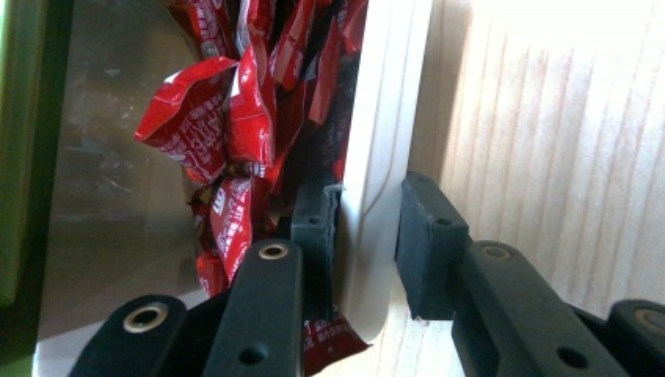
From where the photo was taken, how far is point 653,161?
0.09 meters

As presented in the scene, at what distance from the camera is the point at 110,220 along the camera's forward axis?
0.560 ft

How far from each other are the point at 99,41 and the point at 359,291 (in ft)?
0.57

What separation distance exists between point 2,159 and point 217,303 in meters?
0.06

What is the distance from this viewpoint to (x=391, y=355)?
0.509 ft

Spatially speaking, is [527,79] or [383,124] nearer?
[383,124]

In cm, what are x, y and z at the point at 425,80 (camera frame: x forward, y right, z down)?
(14.7, 4.0, -4.7)

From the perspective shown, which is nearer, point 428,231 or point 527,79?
point 428,231

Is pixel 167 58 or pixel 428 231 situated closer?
pixel 428 231

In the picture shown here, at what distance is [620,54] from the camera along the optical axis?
0.316 ft

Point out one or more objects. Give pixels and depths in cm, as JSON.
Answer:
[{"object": "red packets", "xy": [236, 118], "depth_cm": 9.2}]

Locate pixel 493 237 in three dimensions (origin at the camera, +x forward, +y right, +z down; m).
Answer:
(0.121, 0.057, 0.018)

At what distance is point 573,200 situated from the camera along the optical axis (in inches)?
4.06

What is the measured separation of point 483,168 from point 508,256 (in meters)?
0.06

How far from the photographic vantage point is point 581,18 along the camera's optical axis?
0.10m

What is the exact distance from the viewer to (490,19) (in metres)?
0.13

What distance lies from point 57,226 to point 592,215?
0.698 ft

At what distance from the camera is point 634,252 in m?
0.09
